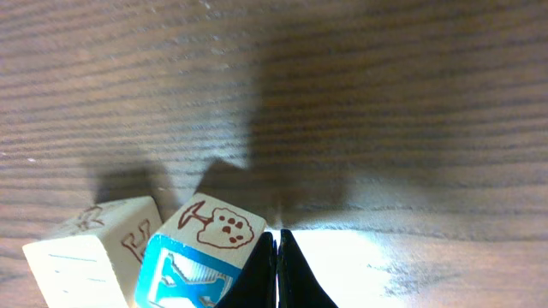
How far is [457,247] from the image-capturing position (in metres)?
0.097

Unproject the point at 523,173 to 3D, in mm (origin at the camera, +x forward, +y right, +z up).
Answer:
(88, 80, -7)

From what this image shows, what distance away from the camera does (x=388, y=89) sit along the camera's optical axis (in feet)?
0.288

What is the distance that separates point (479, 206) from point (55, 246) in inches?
5.52

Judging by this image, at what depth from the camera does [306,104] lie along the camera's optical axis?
0.093 m

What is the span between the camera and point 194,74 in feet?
0.317

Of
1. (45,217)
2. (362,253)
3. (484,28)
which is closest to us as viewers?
(484,28)

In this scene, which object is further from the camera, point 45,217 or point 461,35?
point 45,217

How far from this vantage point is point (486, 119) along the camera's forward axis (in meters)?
0.086

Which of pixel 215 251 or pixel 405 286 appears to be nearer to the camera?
pixel 215 251

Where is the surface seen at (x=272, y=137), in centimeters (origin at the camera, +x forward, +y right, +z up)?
(9.8, 0.0, 0.5)

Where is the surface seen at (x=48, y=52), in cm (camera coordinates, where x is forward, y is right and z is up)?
(10.3, -8.4, 3.8)

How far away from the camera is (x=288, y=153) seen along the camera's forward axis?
0.098m

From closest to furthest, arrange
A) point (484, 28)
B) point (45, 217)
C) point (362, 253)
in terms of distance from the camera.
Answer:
point (484, 28) → point (362, 253) → point (45, 217)

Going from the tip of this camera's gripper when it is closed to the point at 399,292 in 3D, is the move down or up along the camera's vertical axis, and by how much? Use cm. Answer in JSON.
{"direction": "down", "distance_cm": 1.8}

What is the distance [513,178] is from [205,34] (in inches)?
4.37

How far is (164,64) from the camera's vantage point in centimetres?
9.7

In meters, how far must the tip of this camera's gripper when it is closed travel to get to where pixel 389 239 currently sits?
0.043

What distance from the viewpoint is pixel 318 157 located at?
0.097m

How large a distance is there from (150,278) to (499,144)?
0.117m

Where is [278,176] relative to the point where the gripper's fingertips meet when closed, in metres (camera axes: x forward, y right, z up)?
(0.006, 0.003, 0.026)

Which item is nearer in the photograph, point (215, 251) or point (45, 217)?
point (215, 251)

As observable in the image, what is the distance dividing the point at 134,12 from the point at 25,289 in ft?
0.477

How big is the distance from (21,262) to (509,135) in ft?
0.685

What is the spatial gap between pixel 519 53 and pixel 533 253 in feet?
0.219

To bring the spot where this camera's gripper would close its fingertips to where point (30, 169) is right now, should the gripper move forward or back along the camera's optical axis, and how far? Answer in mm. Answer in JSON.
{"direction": "forward", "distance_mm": 24}

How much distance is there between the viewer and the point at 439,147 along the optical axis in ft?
0.294
